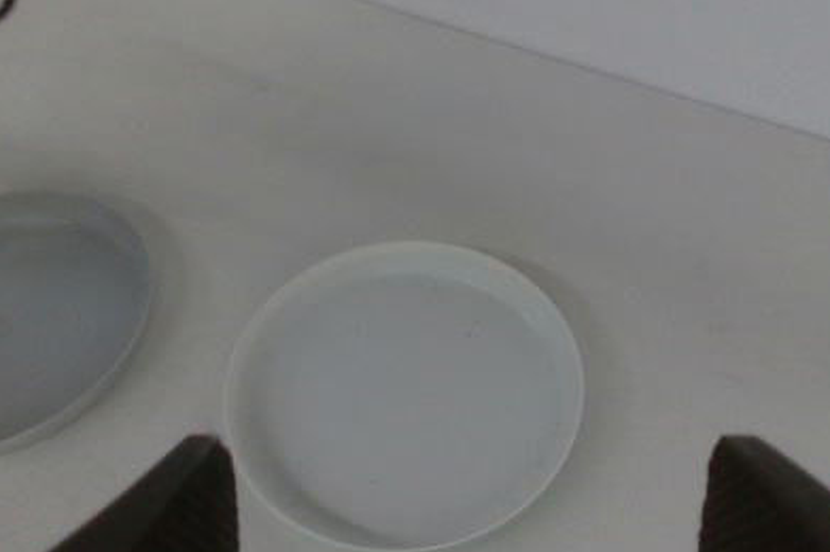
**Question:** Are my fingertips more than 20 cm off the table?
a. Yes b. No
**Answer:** a

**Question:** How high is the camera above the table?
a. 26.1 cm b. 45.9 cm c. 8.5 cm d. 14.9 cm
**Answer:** b

